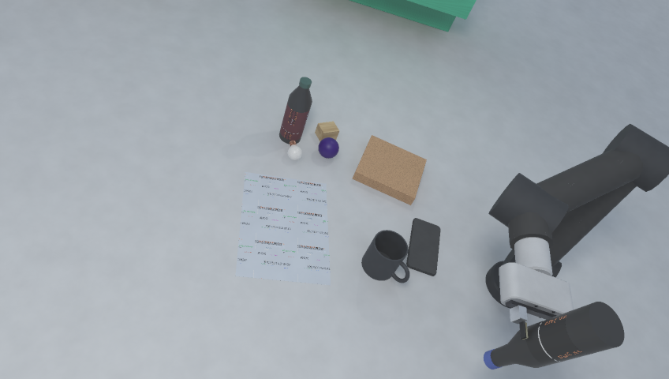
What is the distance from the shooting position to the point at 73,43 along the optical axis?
1.366 m

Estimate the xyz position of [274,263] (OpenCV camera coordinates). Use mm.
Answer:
(-132, 164, 1098)

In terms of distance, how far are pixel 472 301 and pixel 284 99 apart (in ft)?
2.521

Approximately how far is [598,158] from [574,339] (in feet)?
1.286

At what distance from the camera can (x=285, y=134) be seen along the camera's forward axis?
132.7 cm

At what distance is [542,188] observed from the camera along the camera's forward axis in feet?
2.830

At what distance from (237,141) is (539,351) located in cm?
88.2

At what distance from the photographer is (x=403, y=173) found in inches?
53.19

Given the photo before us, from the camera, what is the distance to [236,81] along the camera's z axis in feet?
4.761

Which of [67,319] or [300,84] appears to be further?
[300,84]

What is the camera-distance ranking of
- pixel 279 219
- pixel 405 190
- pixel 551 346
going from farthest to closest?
pixel 405 190 > pixel 279 219 > pixel 551 346

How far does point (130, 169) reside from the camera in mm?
1153

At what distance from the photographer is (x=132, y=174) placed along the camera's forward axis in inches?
45.06

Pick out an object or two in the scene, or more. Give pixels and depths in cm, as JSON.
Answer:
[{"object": "bottle", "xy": [562, 338], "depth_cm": 67.5}, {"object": "bulb", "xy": [294, 151], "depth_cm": 128.6}, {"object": "mug", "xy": [389, 249], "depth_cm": 117.7}, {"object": "block", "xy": [327, 130], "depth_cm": 136.8}]

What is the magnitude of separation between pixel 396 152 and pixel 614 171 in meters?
0.611

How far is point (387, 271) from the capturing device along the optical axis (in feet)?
3.653

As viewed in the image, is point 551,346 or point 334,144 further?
point 334,144

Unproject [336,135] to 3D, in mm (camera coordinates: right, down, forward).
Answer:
(6, -152, 1392)
